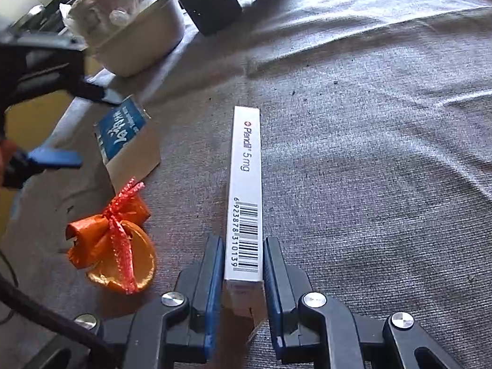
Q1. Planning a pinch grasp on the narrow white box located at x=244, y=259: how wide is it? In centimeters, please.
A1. 1.4 cm

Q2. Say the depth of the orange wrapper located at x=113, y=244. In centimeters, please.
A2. 16.6 cm

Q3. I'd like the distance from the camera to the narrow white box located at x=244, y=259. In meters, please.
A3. 0.104 m

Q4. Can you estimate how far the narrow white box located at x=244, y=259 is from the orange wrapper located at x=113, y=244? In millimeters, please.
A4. 104 mm

